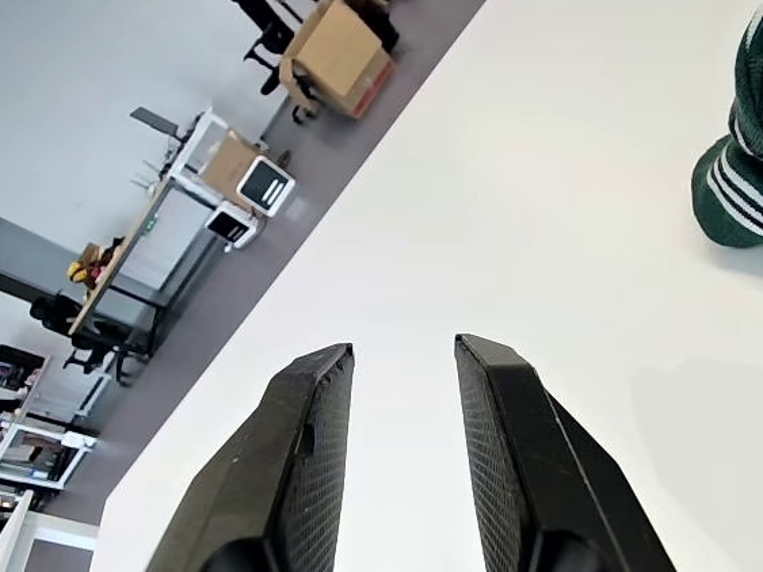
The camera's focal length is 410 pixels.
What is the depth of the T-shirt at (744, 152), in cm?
15.6
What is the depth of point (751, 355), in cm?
15.9
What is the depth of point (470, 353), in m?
0.083
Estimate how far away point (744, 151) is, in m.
0.156
